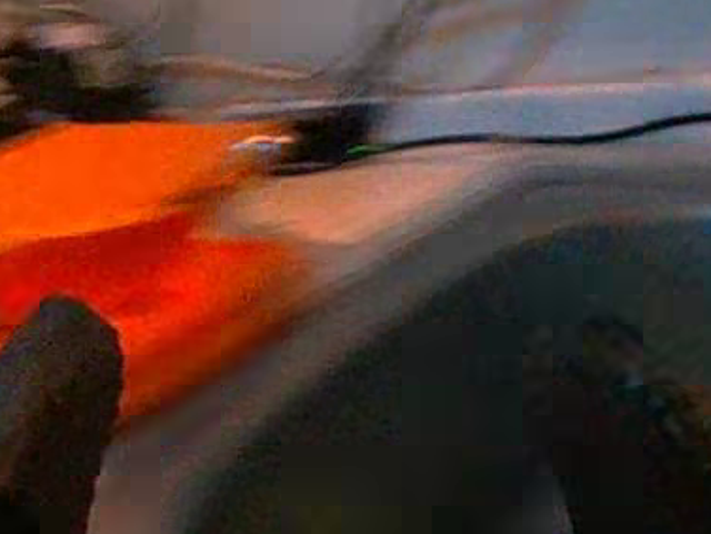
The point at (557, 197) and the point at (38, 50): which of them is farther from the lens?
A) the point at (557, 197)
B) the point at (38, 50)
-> B) the point at (38, 50)
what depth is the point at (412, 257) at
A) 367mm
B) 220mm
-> A) 367mm
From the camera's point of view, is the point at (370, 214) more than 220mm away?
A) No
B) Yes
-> B) Yes
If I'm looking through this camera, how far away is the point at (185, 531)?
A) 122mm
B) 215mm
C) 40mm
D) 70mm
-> B) 215mm
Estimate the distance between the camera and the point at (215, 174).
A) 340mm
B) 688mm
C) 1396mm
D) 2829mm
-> A) 340mm
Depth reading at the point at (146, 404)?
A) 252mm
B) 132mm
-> A) 252mm
